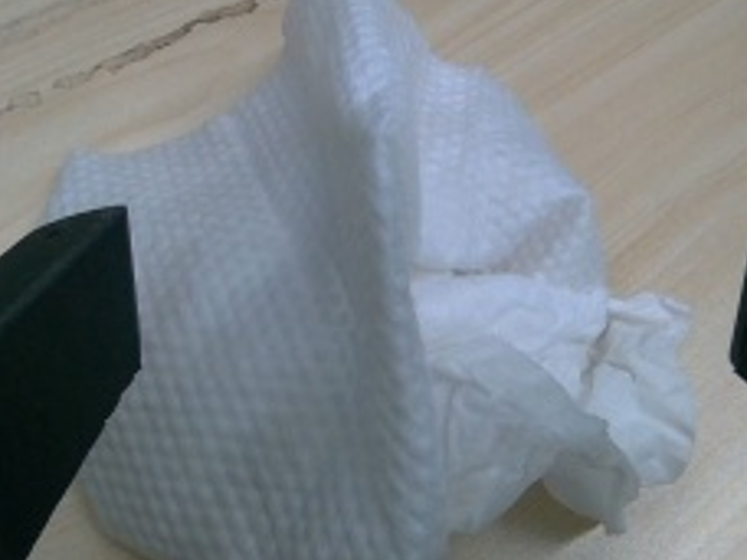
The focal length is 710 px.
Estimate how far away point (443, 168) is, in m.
0.152
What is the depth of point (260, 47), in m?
0.199
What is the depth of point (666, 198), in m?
0.191
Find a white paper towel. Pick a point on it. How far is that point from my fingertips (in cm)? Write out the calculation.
Where the fingertips would meet: at (434, 240), depth ≈ 11.4 cm
White paper towel: at (401, 361), depth ≈ 10.6 cm
Ahead = object depth − fingertip depth = 10.6 − 11.4 = -0.8 cm
Right of the fingertips ≈ -0.5 cm
Down from the fingertips ≈ 1.8 cm
Total distance = √(ahead² + right² + down²) = √((-0.8)² + (-0.5)² + 1.8²) = 2.0 cm
